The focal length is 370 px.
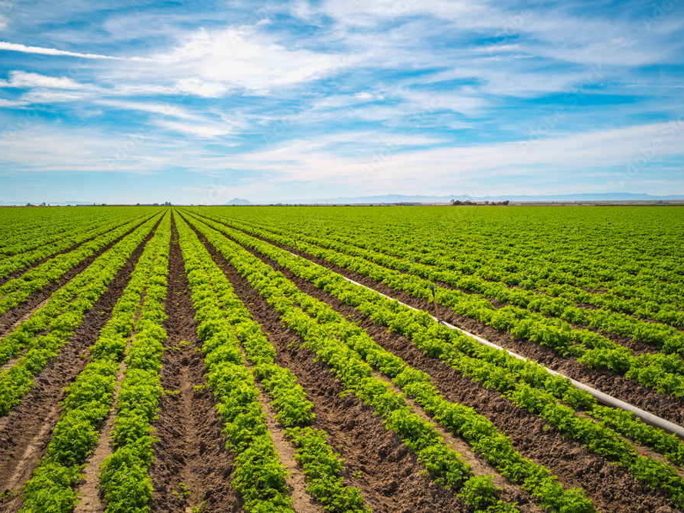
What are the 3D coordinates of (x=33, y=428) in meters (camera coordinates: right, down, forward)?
(-6.60, 3.68, 8.11)

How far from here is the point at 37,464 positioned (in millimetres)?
7070

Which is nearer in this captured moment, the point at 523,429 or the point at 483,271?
the point at 523,429

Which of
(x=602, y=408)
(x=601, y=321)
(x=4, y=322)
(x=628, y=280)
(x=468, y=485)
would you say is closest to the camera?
(x=468, y=485)

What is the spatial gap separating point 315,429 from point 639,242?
34620mm

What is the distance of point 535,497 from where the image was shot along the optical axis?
5.89m

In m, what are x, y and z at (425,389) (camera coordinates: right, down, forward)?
(2.00, 3.20, 8.83)

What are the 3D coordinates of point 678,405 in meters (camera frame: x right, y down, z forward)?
(7.46, 3.31, 8.00)

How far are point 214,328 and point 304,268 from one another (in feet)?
33.1

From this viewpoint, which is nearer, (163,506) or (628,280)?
(163,506)

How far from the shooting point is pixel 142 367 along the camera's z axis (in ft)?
33.3

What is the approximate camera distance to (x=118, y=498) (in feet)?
19.0

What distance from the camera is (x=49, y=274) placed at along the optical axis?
21002 mm

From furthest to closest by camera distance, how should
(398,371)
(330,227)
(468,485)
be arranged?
(330,227), (398,371), (468,485)

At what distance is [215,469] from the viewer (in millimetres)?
7028

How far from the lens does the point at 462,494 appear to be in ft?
19.4

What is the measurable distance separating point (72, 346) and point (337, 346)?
8599 millimetres

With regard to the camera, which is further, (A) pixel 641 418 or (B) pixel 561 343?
(B) pixel 561 343

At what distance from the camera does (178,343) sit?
12792mm

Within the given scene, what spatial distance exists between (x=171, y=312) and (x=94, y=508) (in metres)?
10.8

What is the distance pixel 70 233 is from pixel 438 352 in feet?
156

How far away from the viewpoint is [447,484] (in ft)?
20.3

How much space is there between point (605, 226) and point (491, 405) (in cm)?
4797
